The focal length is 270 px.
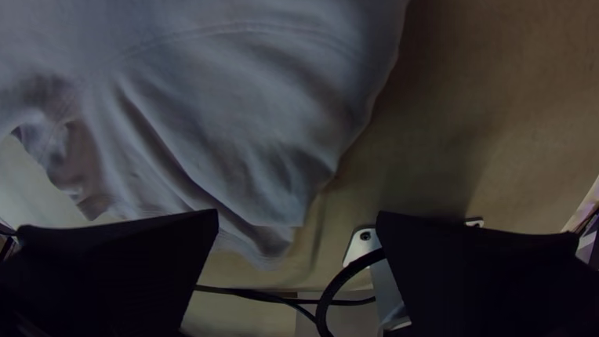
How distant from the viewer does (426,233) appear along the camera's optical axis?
0.07 meters

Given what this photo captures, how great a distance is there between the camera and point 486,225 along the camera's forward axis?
0.19 meters

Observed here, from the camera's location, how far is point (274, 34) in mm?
96

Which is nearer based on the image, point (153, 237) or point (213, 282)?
point (153, 237)

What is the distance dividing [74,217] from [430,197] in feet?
0.97

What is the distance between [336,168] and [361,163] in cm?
1.7

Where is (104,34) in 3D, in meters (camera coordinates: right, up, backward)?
(-0.092, 0.061, -0.090)

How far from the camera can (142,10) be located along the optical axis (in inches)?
3.38

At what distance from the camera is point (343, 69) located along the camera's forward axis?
10.3 centimetres

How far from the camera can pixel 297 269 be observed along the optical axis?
0.21 meters

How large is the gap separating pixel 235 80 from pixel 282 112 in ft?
0.08

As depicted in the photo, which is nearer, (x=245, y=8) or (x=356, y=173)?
(x=245, y=8)

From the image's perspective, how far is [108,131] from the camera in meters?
0.12

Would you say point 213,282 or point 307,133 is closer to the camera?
point 307,133

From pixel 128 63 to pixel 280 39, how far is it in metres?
0.07

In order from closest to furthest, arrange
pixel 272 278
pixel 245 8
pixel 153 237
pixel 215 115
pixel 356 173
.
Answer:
1. pixel 153 237
2. pixel 245 8
3. pixel 215 115
4. pixel 356 173
5. pixel 272 278

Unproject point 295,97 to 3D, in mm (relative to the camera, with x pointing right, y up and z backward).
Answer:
(-2, 30, -113)

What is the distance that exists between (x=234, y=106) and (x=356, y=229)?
11.6 centimetres

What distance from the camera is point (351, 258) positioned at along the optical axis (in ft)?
0.66

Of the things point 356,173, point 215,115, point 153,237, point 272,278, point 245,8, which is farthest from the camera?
point 272,278

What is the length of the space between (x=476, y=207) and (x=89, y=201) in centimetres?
28.7

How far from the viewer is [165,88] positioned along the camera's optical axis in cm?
11.1

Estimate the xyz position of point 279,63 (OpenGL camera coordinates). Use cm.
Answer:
(-0.8, 4.2, -10.4)
